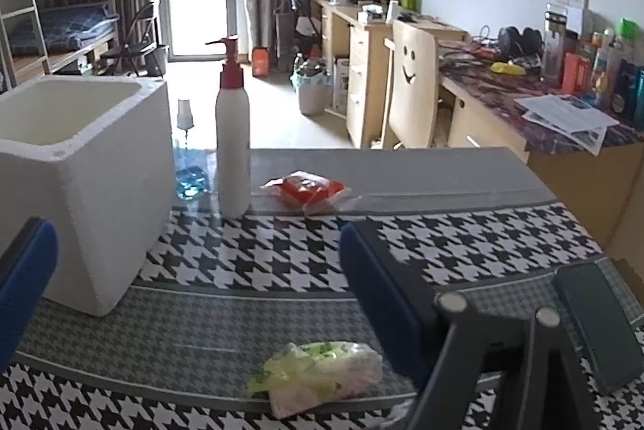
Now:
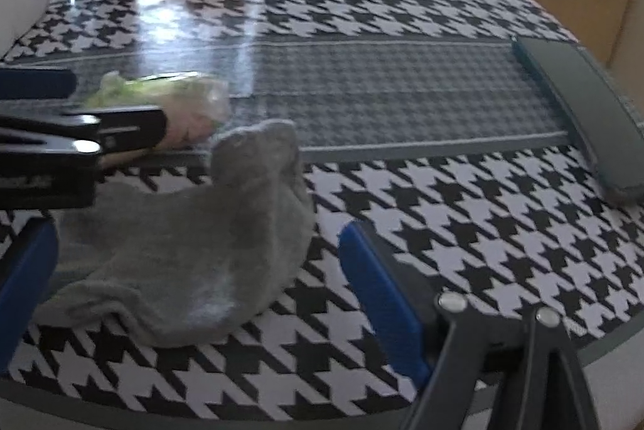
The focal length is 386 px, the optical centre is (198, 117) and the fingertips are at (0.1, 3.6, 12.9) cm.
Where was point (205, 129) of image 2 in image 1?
[365, 389]
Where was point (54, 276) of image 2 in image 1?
out of view
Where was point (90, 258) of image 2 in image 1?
out of view
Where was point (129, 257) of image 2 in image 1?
out of view
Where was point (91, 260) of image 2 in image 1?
out of view
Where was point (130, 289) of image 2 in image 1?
out of view
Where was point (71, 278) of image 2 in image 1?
out of view
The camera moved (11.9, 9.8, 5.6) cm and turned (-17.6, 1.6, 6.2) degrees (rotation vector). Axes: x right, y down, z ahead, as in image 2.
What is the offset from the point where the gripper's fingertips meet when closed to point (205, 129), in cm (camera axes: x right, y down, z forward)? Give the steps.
Match in image 1: (365, 389)
Lens distortion: too large to triangulate
Depth ≈ 18.8 cm
Right of the camera = (x - centre x) * depth / focal length = (205 - 198) * 18.8 / 386 = 0.3 cm
Down from the camera = (y - centre y) * depth / focal length = (129 - 117) * 18.8 / 386 = 0.6 cm
Offset = (right, down, depth) - fingertips = (0.3, 0.6, 18.8) - (0.1, 3.6, 12.9) = (0.2, -3.0, 5.9) cm
Between the fingers? no
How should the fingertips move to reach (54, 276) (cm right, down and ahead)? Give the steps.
Match in image 1: out of view, so can't triangulate
Depth ≈ 13.2 cm
Right of the camera ≈ -5.5 cm
Down from the camera ≈ 6.1 cm
Offset = (right, down, depth) - fingertips = (-5.5, 6.1, 13.2) - (0.1, 3.6, 12.9) = (-5.6, 2.5, 0.3) cm
Between the fingers? no
